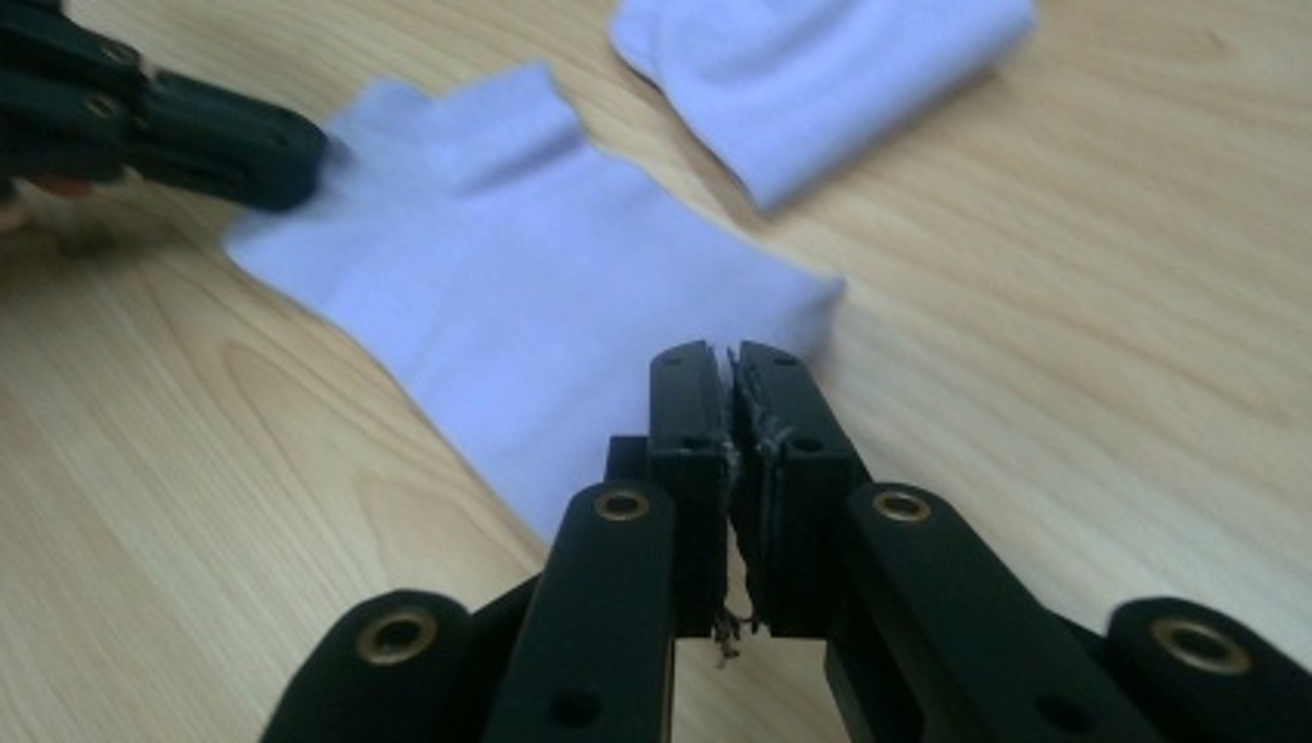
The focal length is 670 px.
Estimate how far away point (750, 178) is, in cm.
16.2
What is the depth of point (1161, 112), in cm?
16.9
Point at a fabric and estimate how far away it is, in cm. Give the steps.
Location: (490, 249)
Opposite edges: (419, 405), (632, 168)
Size in pixels = √((632 - 419)² + (405 - 168)²) = 319 px
Physical size ≈ 8.1 cm
Depth = focal length · physical size / size in pixels = 670 · 8.1 / 319 = 17.0 cm
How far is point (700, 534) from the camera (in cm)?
7.7
